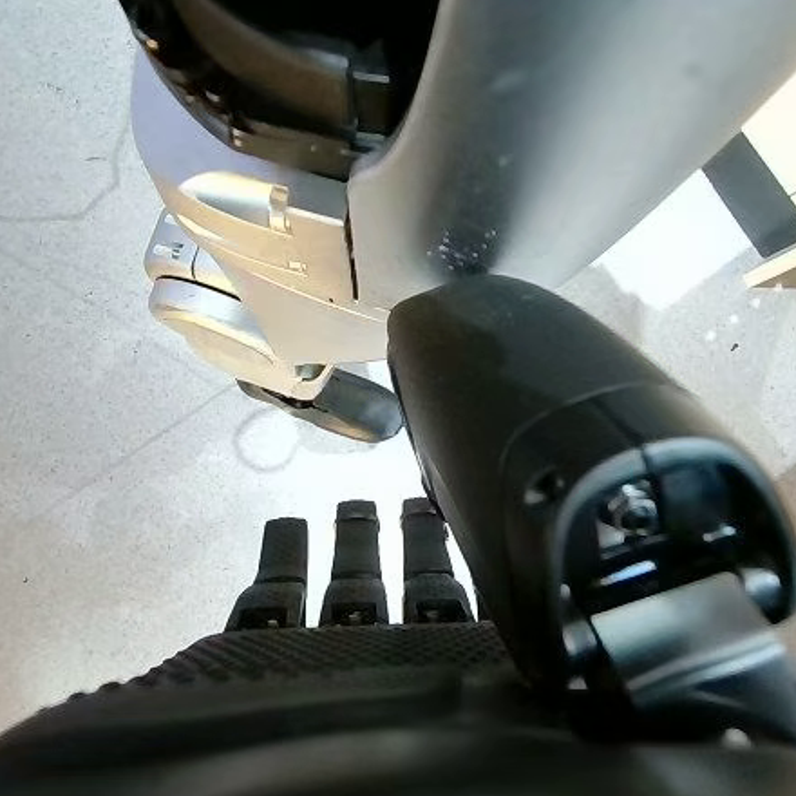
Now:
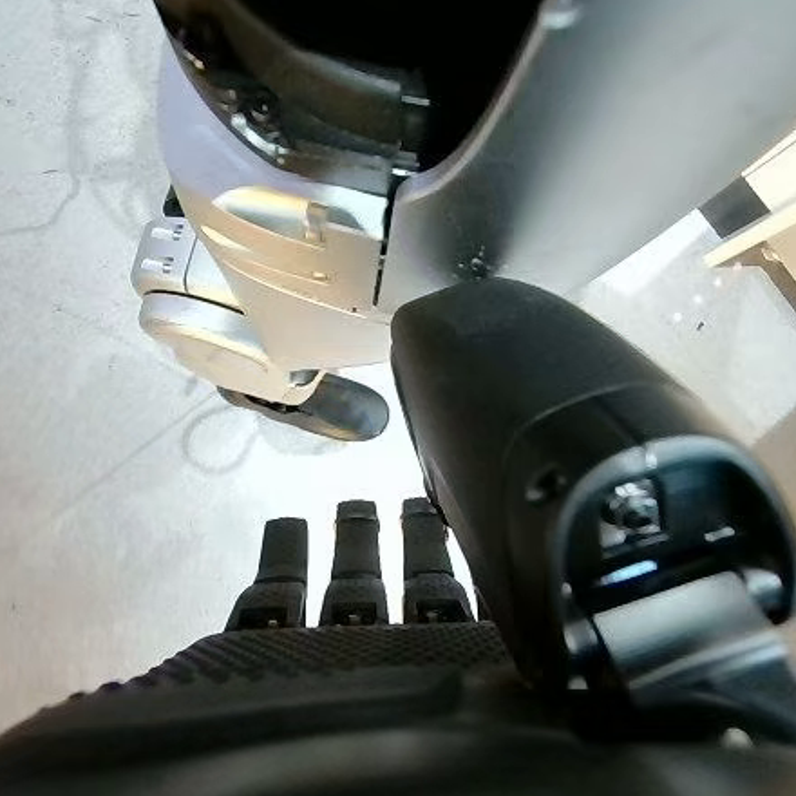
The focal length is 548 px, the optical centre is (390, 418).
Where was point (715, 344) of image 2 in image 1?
[749, 366]
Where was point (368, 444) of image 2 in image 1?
[385, 445]
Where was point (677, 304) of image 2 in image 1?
[711, 323]
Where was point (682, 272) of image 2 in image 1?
[719, 290]
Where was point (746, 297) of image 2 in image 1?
[785, 320]
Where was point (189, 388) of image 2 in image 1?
[210, 377]
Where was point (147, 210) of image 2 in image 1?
hidden
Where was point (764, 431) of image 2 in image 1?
out of view
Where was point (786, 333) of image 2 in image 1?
out of view
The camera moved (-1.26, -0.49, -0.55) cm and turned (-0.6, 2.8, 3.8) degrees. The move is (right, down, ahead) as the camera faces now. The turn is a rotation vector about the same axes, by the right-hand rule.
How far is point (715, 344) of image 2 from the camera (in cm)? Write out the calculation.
In image 1: (749, 366)
Lens distortion: small
With the camera's turn undone = (749, 366) rotated by (0.6, -2.8, -3.8) degrees = (708, 340)
Disparity in x = 708 - 715 = -7 px, too small to triangulate
Depth by eye ≈ 83.1 cm
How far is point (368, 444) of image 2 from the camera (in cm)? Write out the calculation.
In image 1: (385, 445)
Lens distortion: small
With the camera's turn undone = (385, 445) rotated by (0.6, -2.8, -3.8) degrees = (360, 440)
Disparity in x = 360 - 368 = -8 px, too small to triangulate
Depth by eye ≈ 77.2 cm
